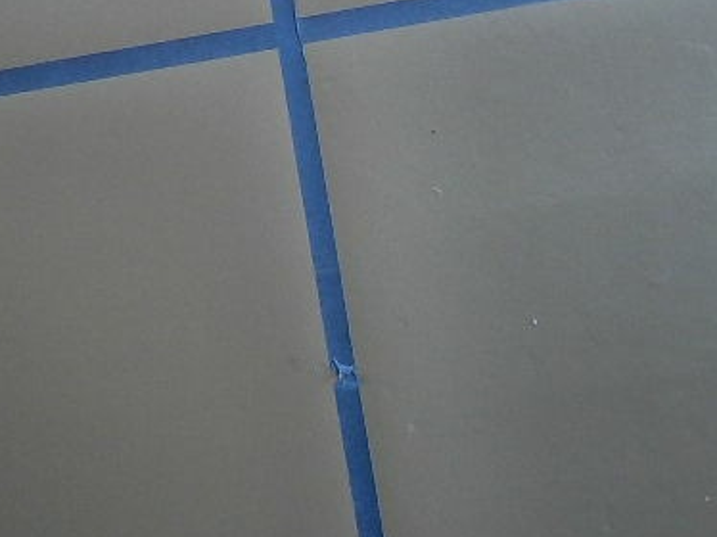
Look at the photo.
Tell me how far into the scene the spot at (177, 290) sits, measured from the camera.
A) 65.0 cm
B) 18.2 cm
C) 34.4 cm
-> C
What's the depth to the spot at (570, 407)?
A) 35.9 cm
B) 19.7 cm
-> A
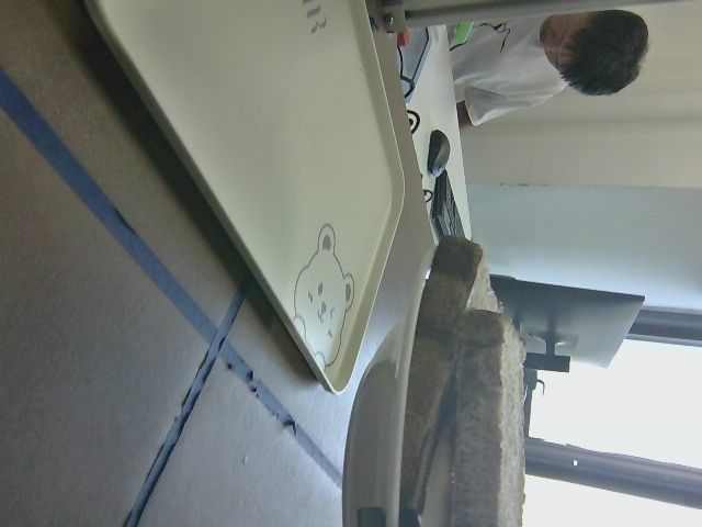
Tell me how far into the scene the spot at (7, 153) sits, measured from the camera.
A) 16.3 cm
B) 10.0 cm
-> A
What's the depth to the spot at (313, 333)?
A) 73.7 cm
B) 36.7 cm
C) 148.0 cm
D) 18.3 cm
-> B
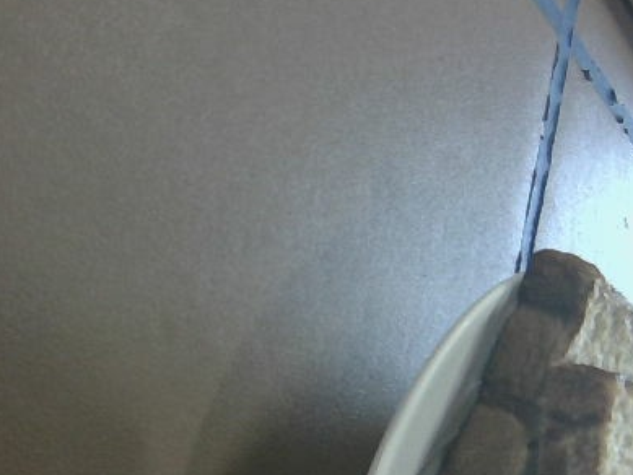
Tell me how far into the scene the spot at (443, 378) sits, measured from the camera.
A) 29.5 cm
B) 16.3 cm
C) 9.0 cm
-> B
What's the depth to the spot at (358, 254)?
A) 19.6 cm
B) 11.2 cm
C) 6.4 cm
-> A
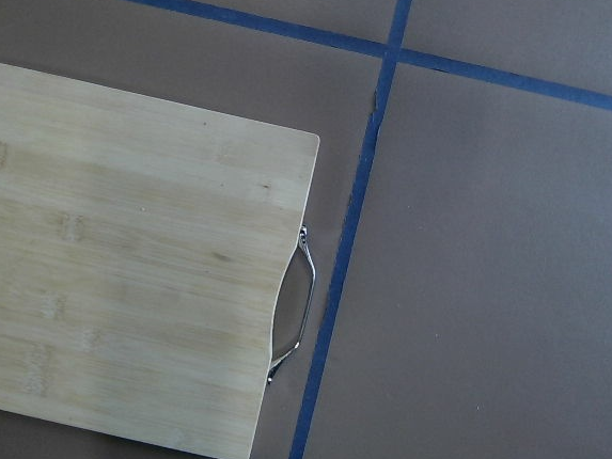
Tell me how far into the scene the spot at (175, 131) sits, measured from the camera.
A) 35.1 cm
B) 348.4 cm
C) 162.1 cm
D) 75.4 cm
-> A
What's the depth to the spot at (236, 92)?
A) 96.6 cm
B) 59.0 cm
C) 36.0 cm
-> C
